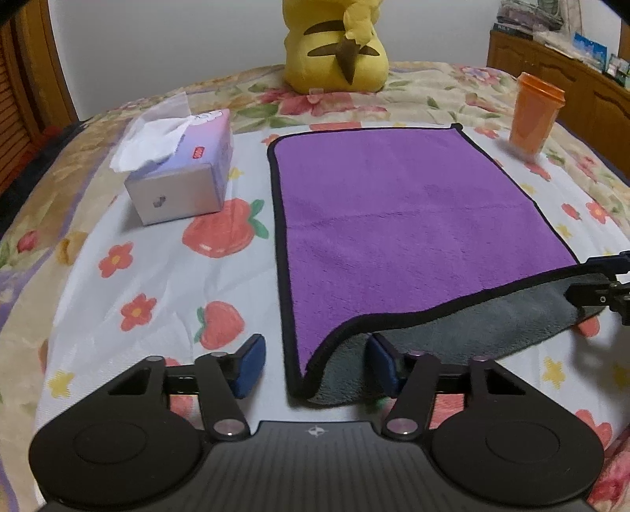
**Estimate depth: the yellow plush toy @ <339, 43>. Report lengths in cm. Round it. Spell it out.**
Forty-four centimetres.

**Of the purple towel @ <410, 221> and pixel <214, 430>, which is a longer way from the camera?**
The purple towel @ <410, 221>.

**In this picture, how far from the camera is pixel <338, 419> in cm? Round it. Spell it out.**
Fifteen centimetres.

**Pick the nearer of the tissue box @ <185, 173> and pixel <472, 159>.**
The tissue box @ <185, 173>.

**which of the floral cover @ <130, 276> and pixel <251, 26> does the camera see from farther away**
Pixel <251, 26>.

